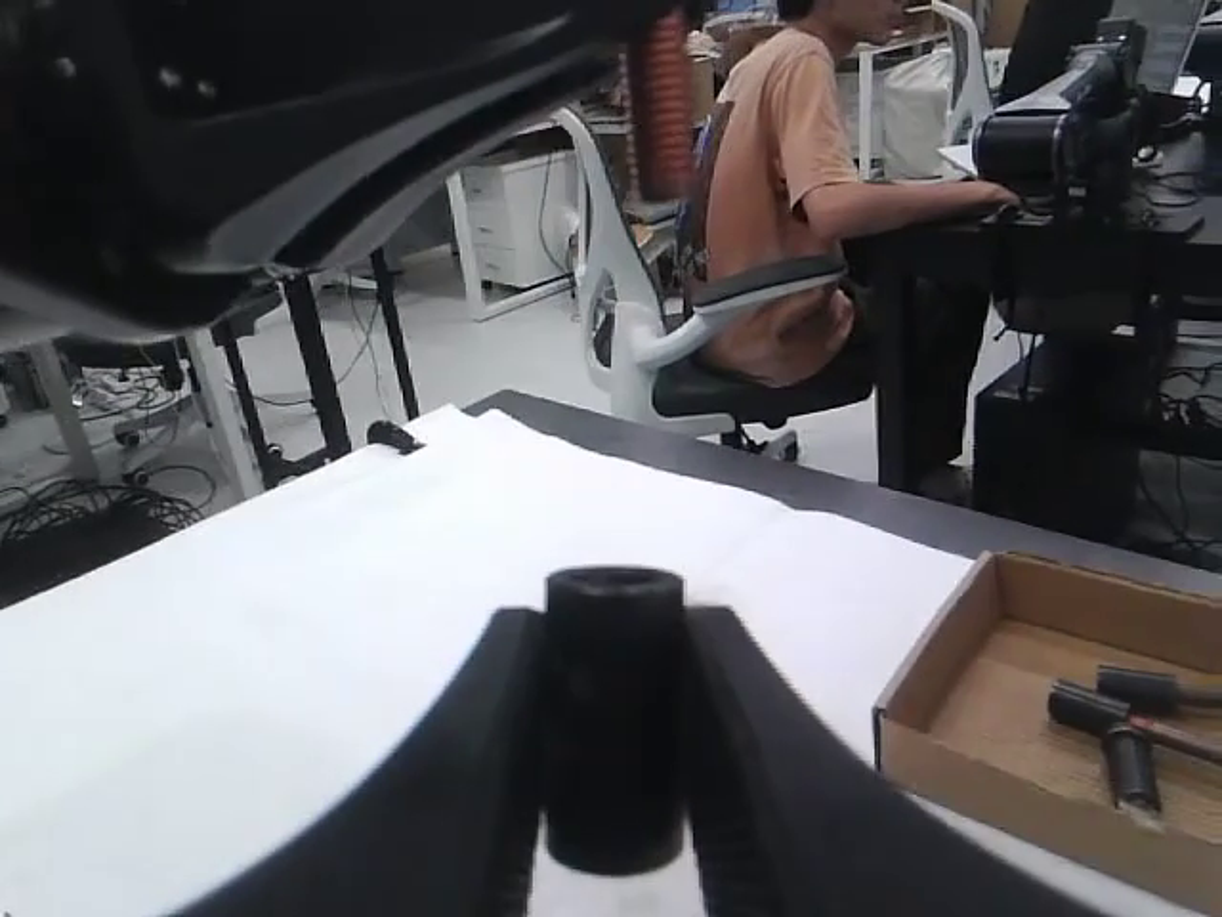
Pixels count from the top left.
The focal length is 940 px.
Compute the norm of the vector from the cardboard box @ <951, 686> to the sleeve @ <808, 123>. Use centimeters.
Around 107.7 centimeters
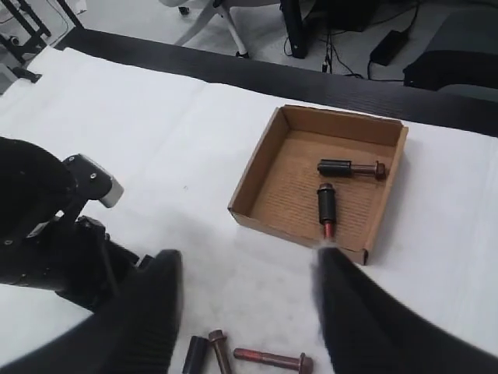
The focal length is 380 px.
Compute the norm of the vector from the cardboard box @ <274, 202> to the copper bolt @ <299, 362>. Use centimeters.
Around 17.3 centimeters
